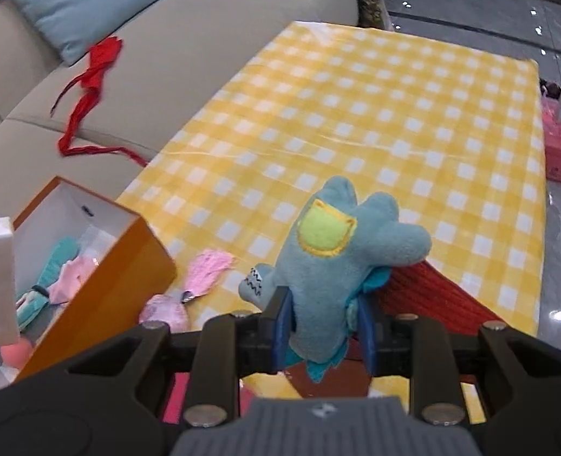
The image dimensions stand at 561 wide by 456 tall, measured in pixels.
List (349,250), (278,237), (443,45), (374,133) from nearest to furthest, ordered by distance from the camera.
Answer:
1. (349,250)
2. (278,237)
3. (374,133)
4. (443,45)

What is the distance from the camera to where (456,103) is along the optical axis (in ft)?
2.265

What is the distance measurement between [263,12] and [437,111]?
0.611m

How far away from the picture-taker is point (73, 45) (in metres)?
0.952

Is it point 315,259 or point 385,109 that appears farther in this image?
point 385,109

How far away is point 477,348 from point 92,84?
3.149 ft

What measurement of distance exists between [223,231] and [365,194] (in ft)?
0.705

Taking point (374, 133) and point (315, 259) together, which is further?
point (374, 133)

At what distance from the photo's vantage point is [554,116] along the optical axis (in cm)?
94.6

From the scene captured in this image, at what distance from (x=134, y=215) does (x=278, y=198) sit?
223 mm

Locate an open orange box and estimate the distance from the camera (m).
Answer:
(116, 265), 0.449 m

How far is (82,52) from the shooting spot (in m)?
0.973

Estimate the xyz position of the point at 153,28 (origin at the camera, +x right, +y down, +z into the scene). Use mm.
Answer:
(-376, -556, 1018)

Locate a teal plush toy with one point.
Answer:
(338,255)

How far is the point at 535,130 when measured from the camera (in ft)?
2.050

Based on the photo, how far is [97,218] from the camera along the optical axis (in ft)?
1.919

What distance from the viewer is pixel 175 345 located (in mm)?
92

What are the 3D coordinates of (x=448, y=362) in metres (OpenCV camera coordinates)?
(0.032, 0.027, 0.072)

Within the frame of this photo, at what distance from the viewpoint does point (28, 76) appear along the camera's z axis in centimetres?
97.1
